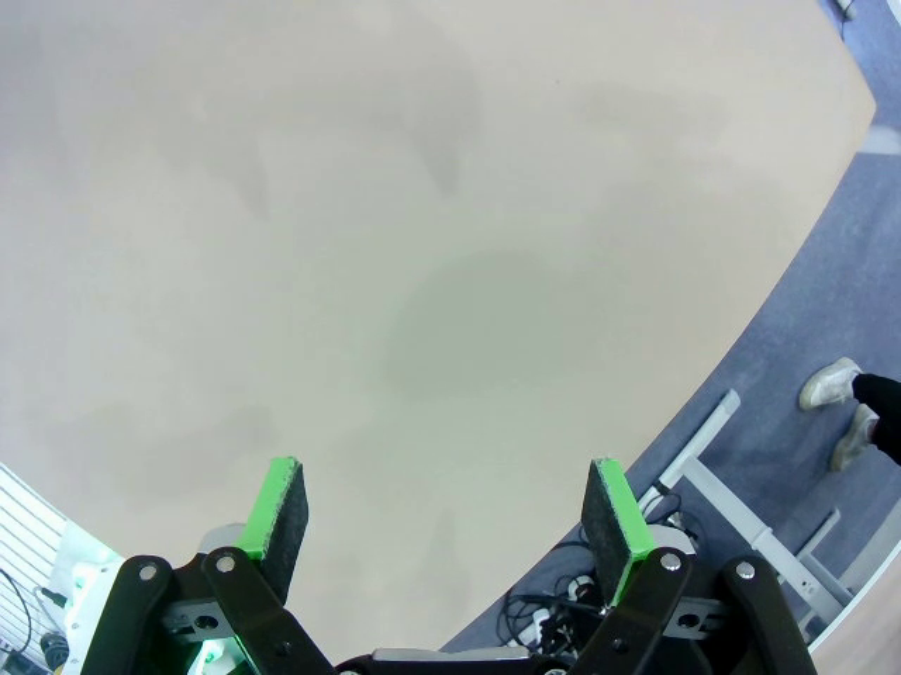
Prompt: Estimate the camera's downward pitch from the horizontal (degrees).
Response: 72

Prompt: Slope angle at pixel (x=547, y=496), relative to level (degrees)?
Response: 0

